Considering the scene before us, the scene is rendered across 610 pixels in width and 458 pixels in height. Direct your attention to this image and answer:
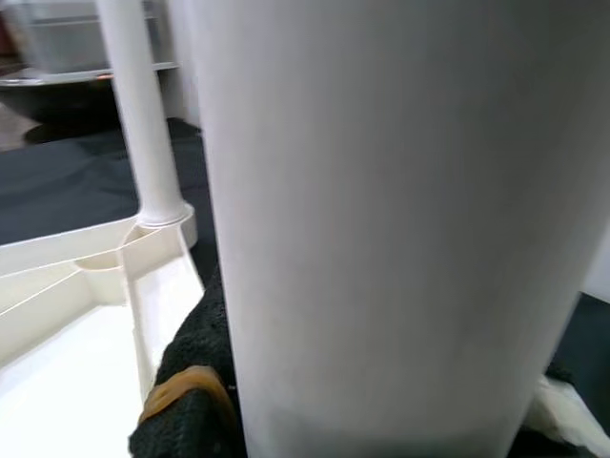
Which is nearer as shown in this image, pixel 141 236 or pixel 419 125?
pixel 419 125

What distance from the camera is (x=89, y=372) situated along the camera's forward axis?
244mm

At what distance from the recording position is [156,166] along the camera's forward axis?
31.6 cm

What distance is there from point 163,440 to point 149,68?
29.6cm

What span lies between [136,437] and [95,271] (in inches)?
10.52

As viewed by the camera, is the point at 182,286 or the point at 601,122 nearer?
the point at 601,122

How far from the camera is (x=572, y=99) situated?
0.122ft

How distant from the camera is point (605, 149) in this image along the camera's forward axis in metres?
0.041

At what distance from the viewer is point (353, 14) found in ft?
0.118

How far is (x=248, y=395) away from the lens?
0.061 m

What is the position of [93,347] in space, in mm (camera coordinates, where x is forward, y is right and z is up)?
(261, -142, -82)

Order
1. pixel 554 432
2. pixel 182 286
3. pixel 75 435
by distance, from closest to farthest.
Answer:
pixel 554 432 < pixel 75 435 < pixel 182 286

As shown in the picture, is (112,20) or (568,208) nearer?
(568,208)

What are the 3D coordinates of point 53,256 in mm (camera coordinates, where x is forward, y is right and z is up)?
(313, -203, -24)

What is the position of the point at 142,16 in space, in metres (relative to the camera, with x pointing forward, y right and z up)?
(0.281, -0.118, 0.153)

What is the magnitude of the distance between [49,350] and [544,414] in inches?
11.55

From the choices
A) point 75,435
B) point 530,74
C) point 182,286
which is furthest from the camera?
point 182,286

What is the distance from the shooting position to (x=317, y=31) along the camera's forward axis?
37 millimetres

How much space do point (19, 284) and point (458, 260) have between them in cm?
33.9

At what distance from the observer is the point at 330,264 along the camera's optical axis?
46mm

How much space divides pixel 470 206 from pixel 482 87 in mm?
12

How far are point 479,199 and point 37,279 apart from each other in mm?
339

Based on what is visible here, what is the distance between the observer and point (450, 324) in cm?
4.7
